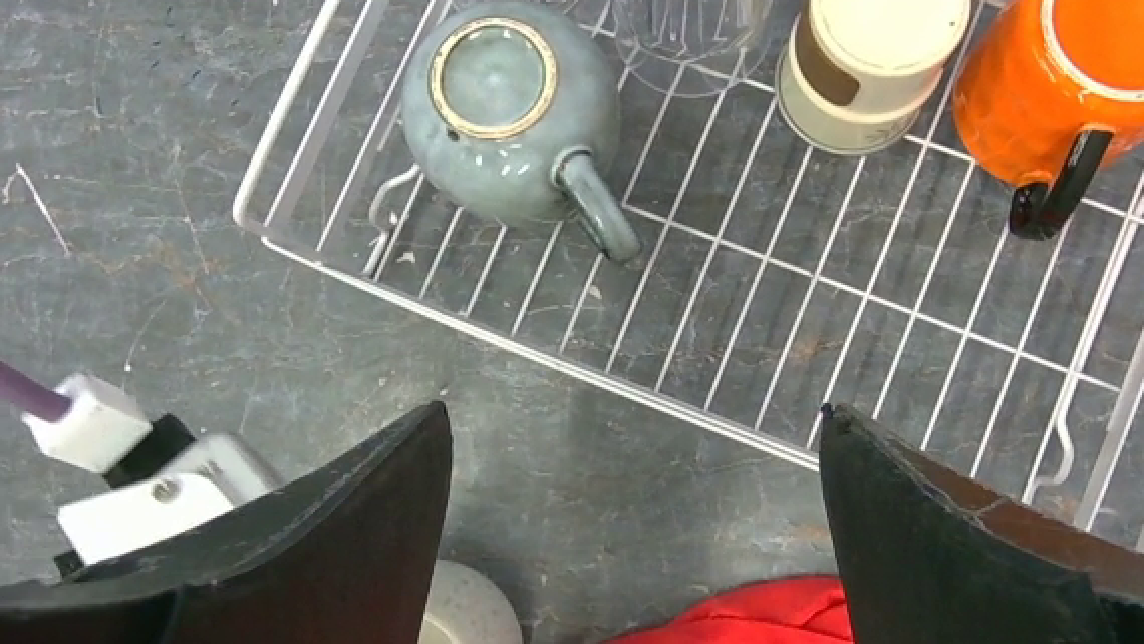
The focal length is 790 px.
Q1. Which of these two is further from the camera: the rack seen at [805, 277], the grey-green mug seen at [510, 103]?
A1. The rack sits farther back.

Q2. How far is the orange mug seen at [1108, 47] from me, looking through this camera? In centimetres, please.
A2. About 30.7 centimetres from the camera.

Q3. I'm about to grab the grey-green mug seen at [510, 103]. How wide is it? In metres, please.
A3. Probably around 0.090 metres.

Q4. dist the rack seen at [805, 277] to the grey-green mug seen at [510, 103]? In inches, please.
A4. 7.8 inches or so.

